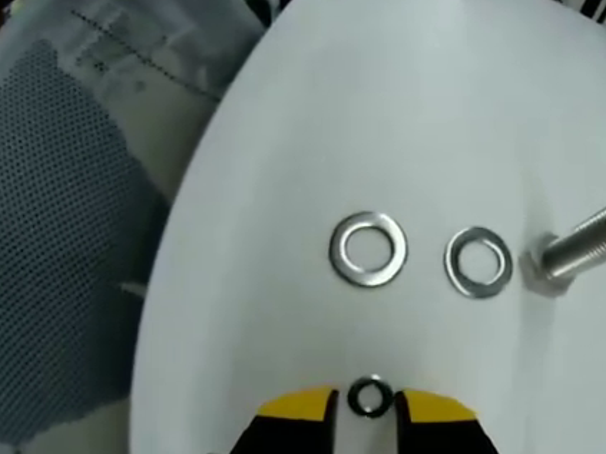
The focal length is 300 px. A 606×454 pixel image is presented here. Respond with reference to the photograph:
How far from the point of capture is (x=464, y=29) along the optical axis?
200 millimetres

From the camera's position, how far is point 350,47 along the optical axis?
0.200 m

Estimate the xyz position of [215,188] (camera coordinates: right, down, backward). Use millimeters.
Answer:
(-50, -22, -167)

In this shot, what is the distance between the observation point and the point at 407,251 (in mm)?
133

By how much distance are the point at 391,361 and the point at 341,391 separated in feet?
0.083

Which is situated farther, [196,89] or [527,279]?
[196,89]

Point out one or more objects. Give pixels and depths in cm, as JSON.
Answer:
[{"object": "worktop", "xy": [358, 82], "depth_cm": 18.2}, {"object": "large bolt", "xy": [588, 244], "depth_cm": 7.6}, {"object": "small washer", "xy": [371, 398], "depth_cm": 11.1}]

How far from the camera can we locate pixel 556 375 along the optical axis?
0.311 ft

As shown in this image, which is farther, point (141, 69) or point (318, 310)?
point (141, 69)

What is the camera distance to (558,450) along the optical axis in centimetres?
7.8

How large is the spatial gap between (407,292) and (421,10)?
0.260m

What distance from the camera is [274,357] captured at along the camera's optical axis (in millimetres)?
126

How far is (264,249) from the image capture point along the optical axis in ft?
0.481

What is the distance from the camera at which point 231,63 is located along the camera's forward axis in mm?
229

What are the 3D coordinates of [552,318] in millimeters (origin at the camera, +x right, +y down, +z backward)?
(120, 43, -106)

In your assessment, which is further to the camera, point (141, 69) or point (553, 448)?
point (141, 69)

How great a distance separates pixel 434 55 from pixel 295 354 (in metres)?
0.220

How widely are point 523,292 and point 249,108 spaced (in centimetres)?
19.2
